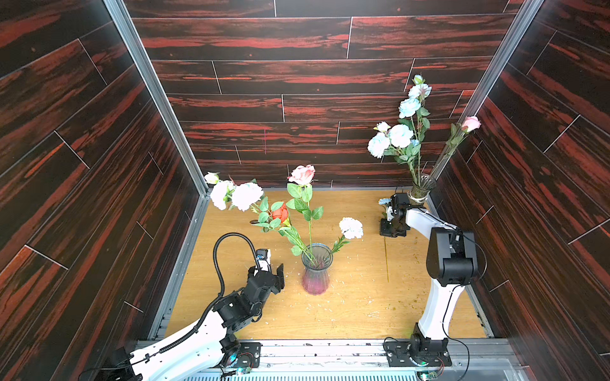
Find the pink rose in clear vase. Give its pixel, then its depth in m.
(469, 123), 0.864 m
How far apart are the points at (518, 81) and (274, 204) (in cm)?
85.1
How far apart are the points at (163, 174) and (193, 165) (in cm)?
20.7
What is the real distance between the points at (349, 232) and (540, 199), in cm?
54.3
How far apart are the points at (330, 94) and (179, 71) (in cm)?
53.7
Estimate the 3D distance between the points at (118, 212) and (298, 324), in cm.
67.3
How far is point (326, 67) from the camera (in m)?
0.794
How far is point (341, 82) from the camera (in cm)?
82.8
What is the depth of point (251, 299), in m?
0.593
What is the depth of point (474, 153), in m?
0.916
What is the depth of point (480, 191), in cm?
86.8
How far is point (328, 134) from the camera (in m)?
0.993
